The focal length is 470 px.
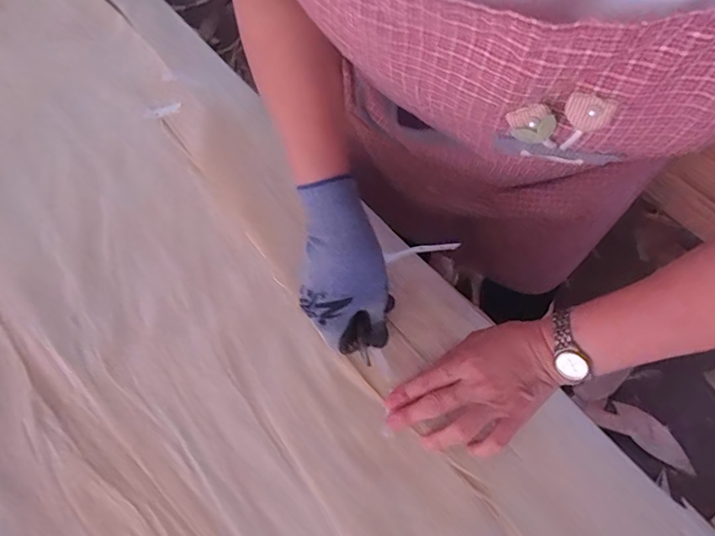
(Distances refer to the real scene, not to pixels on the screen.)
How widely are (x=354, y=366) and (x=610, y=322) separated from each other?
0.232m

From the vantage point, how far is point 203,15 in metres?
1.594

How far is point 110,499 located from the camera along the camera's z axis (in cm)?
43.4

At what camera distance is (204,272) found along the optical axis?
0.511 meters

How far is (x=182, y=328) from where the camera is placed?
1.604ft

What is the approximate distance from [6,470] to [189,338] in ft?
0.675

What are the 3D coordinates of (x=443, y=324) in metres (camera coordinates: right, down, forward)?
(0.092, 0.060, 0.504)

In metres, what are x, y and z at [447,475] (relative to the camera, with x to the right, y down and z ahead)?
(0.082, 0.191, 0.435)

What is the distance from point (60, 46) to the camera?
63.4 cm

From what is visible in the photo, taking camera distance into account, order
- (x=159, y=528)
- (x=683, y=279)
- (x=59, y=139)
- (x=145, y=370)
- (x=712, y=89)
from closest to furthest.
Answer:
(x=712, y=89), (x=683, y=279), (x=159, y=528), (x=145, y=370), (x=59, y=139)

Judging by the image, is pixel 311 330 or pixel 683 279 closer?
pixel 683 279

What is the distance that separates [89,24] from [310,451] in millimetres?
639

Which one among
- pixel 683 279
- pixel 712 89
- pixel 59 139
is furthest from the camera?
pixel 59 139

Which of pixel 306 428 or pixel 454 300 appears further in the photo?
pixel 454 300

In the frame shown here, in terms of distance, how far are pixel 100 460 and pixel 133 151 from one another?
0.341 metres

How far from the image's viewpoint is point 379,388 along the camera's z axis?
46.2 centimetres

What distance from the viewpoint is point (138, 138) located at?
1.859 ft

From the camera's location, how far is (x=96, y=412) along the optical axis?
462 millimetres

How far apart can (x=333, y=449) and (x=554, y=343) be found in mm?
225

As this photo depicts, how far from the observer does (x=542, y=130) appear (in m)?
0.247

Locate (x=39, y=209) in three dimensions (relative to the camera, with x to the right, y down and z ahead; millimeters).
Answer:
(-358, -66, 535)

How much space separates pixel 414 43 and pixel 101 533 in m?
0.473

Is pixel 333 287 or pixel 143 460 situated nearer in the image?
pixel 333 287
